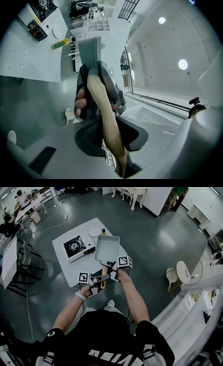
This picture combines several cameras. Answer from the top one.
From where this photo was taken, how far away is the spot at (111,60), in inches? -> 91.6 inches
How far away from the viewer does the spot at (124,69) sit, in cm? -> 444.3 centimeters
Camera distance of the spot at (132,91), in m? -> 4.558 meters
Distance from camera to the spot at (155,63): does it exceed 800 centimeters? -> nope
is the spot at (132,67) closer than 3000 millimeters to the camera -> nope
